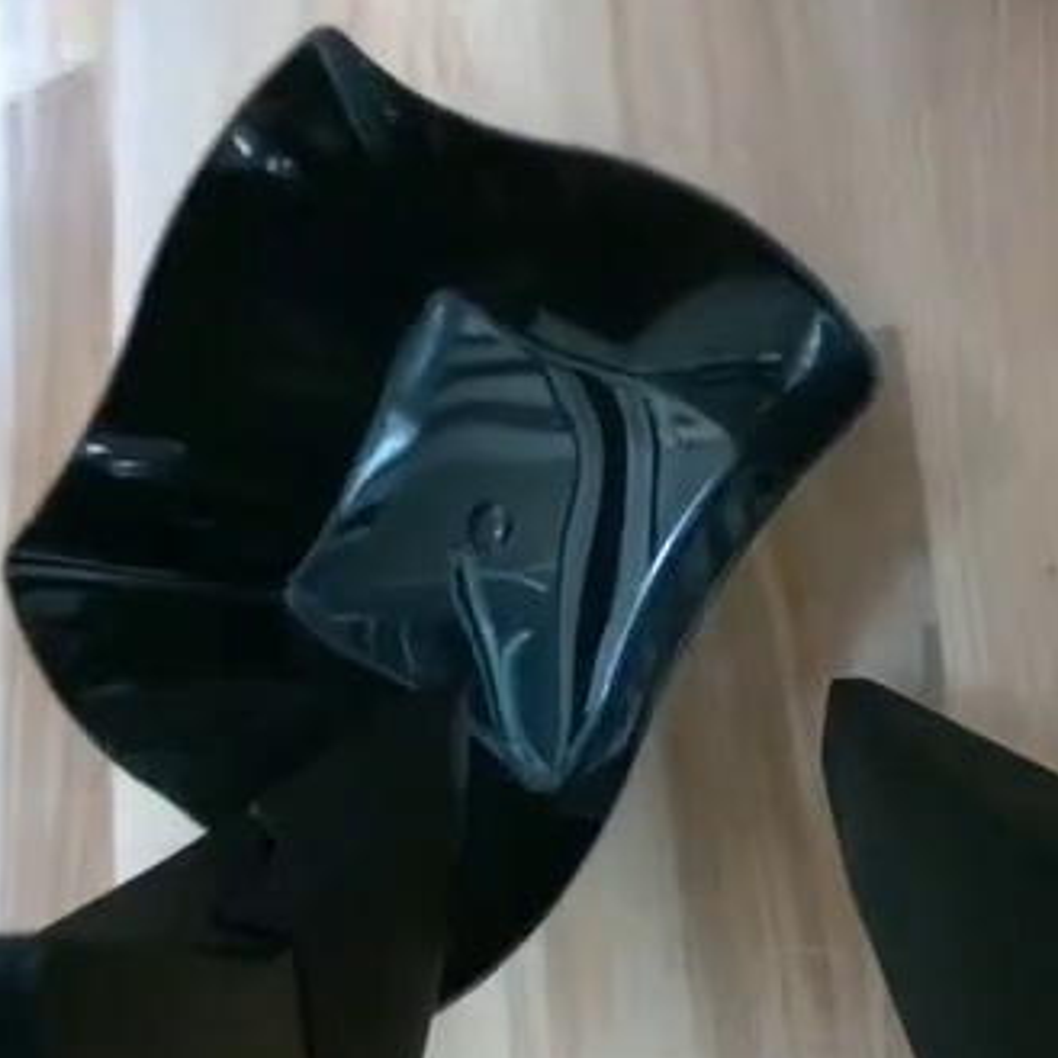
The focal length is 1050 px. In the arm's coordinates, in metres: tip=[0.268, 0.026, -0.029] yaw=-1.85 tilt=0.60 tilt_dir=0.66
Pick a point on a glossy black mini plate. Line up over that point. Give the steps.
Glossy black mini plate: at (490, 384)
Where the gripper would land: (655, 735)
Gap right in the picture: about -0.020 m
Gap up in the picture: about 0.038 m
Picture right, in the arm's axes = (cos(yaw), sin(yaw)) = (cos(-1.85), sin(-1.85)) = (-0.276, -0.961)
Picture up, in the arm's axes = (-sin(yaw), cos(yaw)) = (0.961, -0.276)
Move = gap right * picture right + gap up * picture up = -0.020 * (-0.276, -0.961) + 0.038 * (0.961, -0.276) = (0.042, 0.009) m
Goal = tip + move = (0.268, 0.026) + (0.042, 0.009) = (0.310, 0.035) m
Distance to move = sqrt(0.042^2 + 0.009^2) = 0.043 m
Lined up to begin with (within 0.02 m)? 0.043 >= 0.02, so no
